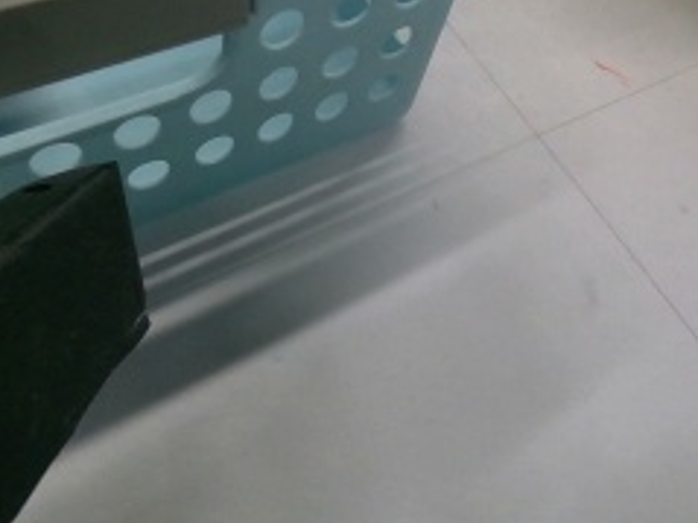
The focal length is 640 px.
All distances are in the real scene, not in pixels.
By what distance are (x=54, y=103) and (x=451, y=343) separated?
4.62 inches

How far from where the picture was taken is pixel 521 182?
0.176 metres

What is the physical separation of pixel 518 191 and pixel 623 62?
71mm

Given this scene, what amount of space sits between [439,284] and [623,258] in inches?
2.12

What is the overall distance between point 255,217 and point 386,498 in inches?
2.92

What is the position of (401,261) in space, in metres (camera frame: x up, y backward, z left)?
(0.000, -0.161, -0.014)

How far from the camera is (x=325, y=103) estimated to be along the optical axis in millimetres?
153

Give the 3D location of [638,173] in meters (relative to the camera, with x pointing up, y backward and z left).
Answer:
(0.026, -0.182, -0.087)

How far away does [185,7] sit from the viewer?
0.087m

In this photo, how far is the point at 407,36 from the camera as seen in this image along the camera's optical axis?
145 mm

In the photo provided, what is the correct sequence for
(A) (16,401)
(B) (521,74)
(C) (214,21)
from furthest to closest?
1. (B) (521,74)
2. (C) (214,21)
3. (A) (16,401)

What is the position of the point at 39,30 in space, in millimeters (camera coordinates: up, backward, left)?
(28, -79, 37)

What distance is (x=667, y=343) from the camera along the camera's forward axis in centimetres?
15.8

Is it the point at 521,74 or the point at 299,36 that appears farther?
the point at 521,74

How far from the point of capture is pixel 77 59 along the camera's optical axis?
0.278ft

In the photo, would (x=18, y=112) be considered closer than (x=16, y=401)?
No

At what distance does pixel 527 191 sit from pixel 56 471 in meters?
0.132

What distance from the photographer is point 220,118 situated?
134 millimetres

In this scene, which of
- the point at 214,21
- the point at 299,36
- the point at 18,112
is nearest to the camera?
the point at 214,21

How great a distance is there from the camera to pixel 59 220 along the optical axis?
0.072m

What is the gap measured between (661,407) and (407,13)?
0.365 ft

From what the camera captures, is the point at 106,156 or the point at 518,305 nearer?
the point at 106,156

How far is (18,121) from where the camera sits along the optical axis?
0.165m
